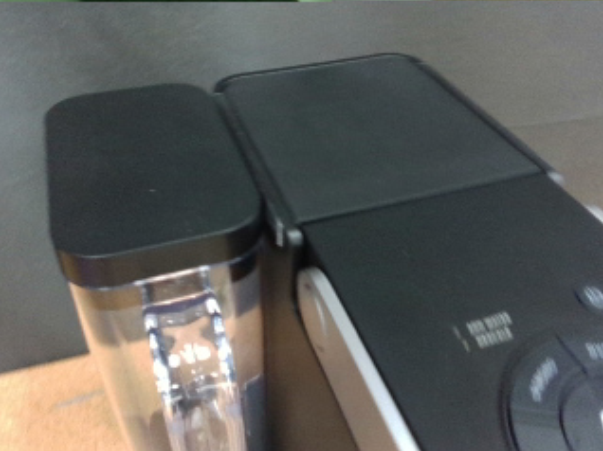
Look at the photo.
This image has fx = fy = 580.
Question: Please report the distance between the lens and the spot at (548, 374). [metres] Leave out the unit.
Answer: 0.162

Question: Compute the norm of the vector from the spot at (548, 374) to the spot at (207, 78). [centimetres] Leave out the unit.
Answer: 31.1

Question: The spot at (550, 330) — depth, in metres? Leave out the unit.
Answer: 0.175

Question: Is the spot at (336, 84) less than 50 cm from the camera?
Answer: yes

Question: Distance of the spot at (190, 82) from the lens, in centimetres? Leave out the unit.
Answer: 40.3

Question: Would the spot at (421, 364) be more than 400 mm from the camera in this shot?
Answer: no

